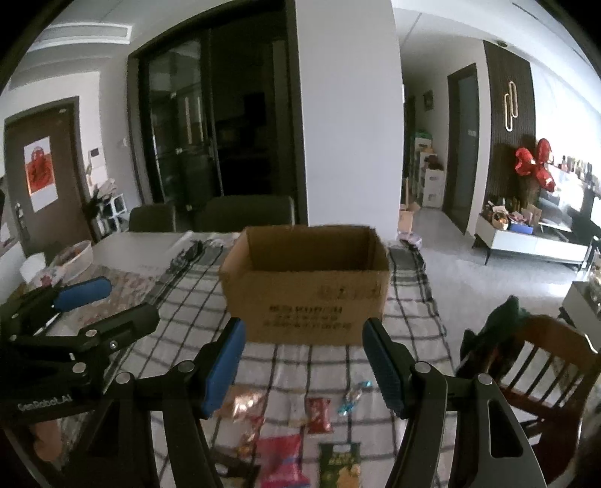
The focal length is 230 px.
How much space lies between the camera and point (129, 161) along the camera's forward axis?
151.6cm

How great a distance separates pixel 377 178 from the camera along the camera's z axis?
1287 mm

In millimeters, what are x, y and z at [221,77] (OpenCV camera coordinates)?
(-599, -1309, 1218)

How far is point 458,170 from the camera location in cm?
245.7

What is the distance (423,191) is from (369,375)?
341.4 centimetres

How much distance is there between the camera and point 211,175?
1605 millimetres

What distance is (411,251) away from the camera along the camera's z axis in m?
0.586

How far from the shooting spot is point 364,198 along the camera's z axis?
1366 mm

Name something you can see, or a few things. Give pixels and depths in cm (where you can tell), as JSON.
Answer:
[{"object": "blue-wrapped sweet", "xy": [351, 398], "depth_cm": 27.0}, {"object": "small red packet", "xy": [318, 413], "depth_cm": 24.3}, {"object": "white bowl", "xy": [73, 255]}, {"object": "green bag", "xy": [340, 466]}, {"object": "gold packet", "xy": [244, 404], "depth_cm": 24.5}, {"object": "open brown cardboard box", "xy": [304, 289], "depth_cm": 29.4}]

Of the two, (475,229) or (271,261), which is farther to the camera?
(475,229)

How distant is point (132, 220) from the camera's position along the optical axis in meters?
0.916

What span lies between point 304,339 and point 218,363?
11.52 inches

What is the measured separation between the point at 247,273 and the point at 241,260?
106 millimetres

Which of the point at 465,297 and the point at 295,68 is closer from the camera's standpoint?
the point at 295,68

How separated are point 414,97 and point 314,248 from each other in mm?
4396

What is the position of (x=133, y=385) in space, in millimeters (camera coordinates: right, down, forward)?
(-63, 47, 59)

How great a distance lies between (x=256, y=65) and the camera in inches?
46.67

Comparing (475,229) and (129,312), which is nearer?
(129,312)
